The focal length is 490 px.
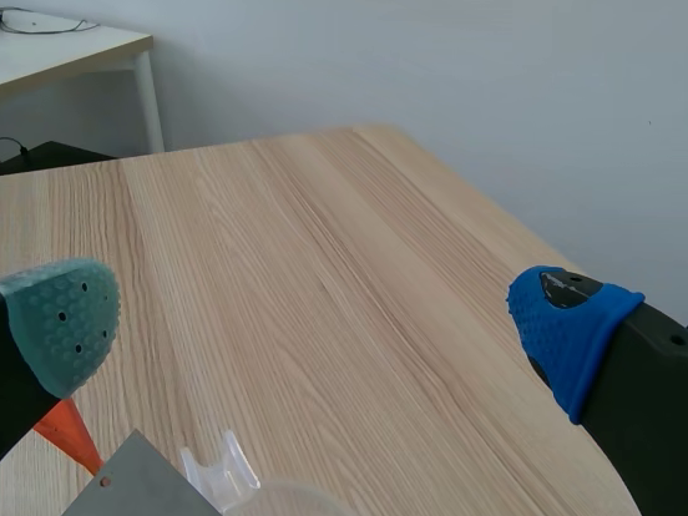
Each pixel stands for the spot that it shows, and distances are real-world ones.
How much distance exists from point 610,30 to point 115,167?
0.697 meters

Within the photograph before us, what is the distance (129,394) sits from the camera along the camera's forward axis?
0.349 metres

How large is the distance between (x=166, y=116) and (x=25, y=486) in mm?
1000

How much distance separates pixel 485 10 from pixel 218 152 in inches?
18.22

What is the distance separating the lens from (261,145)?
67.9 cm

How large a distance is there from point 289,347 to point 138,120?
914mm

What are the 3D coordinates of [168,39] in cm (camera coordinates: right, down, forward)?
(-36.3, -45.4, 102.7)

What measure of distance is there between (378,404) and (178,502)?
0.179 meters

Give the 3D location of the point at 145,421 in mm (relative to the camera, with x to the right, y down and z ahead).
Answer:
(-135, 112, 332)

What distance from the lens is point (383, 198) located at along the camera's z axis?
0.578m

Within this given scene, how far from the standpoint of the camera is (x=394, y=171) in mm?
634

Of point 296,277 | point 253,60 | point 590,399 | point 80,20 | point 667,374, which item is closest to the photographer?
point 667,374

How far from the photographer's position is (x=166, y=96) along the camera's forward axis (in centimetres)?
111.7

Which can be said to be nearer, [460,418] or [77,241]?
[460,418]

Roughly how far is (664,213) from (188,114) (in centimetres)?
98.2

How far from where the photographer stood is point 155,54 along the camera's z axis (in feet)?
3.501

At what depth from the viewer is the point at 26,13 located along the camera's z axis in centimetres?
114.4

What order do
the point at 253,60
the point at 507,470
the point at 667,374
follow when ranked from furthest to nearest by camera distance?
the point at 253,60 > the point at 507,470 > the point at 667,374

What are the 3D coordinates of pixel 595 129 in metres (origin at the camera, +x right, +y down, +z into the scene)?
(0.400, -0.206, 0.762)

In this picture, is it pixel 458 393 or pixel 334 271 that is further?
pixel 334 271

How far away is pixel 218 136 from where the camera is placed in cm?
110.6

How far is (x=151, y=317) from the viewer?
411mm

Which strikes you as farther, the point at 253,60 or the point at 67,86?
the point at 67,86
